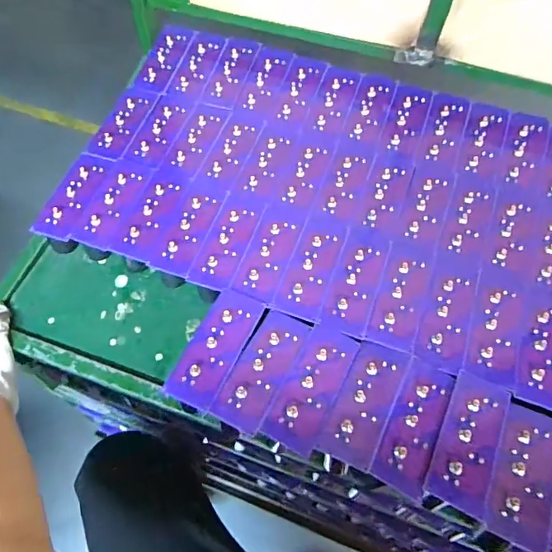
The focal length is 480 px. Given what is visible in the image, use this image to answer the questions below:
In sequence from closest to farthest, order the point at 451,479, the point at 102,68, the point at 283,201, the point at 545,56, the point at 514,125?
the point at 451,479 → the point at 283,201 → the point at 514,125 → the point at 545,56 → the point at 102,68

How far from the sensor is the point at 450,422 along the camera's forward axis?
1.610 ft

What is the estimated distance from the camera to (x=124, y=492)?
0.606 meters

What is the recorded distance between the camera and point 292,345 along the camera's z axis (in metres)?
0.522

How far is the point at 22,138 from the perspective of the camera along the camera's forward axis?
2.249 metres

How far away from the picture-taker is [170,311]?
1.959ft

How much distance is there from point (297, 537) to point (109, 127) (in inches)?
38.10

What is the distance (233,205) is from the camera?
61.5 cm

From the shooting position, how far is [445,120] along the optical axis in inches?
27.26

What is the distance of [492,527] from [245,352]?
0.910 feet

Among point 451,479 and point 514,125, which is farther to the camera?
point 514,125

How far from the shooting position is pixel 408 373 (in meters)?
0.514

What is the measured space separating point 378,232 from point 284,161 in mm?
164

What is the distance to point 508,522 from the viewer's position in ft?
1.452

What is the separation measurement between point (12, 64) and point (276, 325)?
247.3cm

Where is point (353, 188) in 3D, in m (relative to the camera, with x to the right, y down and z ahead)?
(0.102, -0.115, 0.636)

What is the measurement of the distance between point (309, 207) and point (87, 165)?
0.991 ft

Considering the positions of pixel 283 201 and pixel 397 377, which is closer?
pixel 397 377

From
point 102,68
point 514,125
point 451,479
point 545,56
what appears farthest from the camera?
point 102,68

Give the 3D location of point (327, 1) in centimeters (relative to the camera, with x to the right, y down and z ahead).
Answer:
(7.0, -37.3, 65.2)

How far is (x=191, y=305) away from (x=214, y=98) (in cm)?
31.9

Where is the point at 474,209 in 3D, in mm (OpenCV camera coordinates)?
(255, -86, 631)

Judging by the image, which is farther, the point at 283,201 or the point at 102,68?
the point at 102,68
